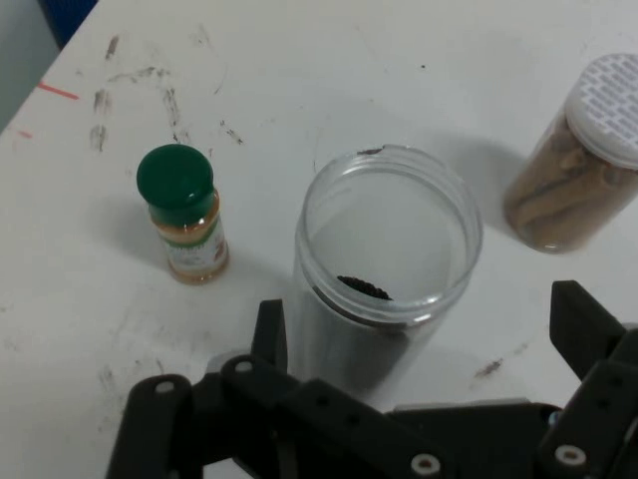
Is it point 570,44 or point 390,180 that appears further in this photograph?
point 570,44

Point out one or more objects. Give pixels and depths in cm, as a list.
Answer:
- green-capped bottle (183, 214): 29.6 cm

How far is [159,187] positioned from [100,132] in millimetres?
160

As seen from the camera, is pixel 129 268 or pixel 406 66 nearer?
pixel 129 268

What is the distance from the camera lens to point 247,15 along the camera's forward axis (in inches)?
18.84

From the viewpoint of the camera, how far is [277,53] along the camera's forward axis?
464 mm

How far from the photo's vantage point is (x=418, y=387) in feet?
1.163

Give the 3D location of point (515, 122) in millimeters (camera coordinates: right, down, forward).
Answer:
(144, -86, 447)

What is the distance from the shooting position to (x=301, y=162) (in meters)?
0.421

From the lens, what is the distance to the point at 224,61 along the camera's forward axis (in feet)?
1.498

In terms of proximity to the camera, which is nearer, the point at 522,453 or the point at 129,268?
the point at 522,453

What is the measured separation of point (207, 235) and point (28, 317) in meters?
0.126

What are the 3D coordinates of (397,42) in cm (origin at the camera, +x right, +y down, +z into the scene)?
(6.1, -15.5, 47.6)

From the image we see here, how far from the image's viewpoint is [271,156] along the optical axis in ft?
1.382

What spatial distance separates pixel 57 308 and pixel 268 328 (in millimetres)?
247

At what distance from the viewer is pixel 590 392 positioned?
11.2cm

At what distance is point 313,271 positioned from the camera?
199 millimetres

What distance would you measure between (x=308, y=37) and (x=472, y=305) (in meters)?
0.243
